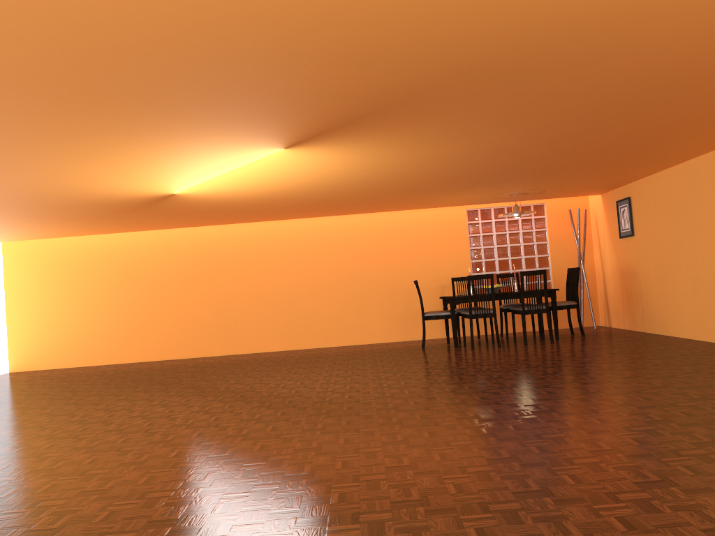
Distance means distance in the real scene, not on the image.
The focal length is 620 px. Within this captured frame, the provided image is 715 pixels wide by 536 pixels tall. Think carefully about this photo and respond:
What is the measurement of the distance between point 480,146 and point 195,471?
300 cm

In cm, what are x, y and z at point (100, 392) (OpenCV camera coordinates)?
(-232, 112, 559)

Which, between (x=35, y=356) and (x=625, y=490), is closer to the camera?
(x=625, y=490)

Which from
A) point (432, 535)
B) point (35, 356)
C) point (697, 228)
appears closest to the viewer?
point (432, 535)

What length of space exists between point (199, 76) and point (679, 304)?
17.8 ft

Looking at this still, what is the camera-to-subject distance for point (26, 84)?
103 inches

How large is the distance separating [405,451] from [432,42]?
5.77 feet

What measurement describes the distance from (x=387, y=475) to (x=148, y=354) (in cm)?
660

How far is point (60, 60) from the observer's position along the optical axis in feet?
7.84

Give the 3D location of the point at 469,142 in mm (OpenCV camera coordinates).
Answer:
(791, -885, 4373)

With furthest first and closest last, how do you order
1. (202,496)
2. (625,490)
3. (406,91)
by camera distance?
(406,91) > (202,496) > (625,490)

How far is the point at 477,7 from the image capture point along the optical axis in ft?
7.26

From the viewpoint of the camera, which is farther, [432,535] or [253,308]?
[253,308]

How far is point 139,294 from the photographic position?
8.37m

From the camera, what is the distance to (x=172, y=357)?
27.4 ft

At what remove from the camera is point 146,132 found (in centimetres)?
347

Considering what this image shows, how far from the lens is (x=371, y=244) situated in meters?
8.39

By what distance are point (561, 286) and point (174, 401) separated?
5.57 meters

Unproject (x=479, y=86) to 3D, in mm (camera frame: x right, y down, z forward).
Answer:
(614, -916, 3118)

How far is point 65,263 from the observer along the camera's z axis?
8.39m

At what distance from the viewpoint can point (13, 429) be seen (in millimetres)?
4092

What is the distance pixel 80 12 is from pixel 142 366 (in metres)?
6.28
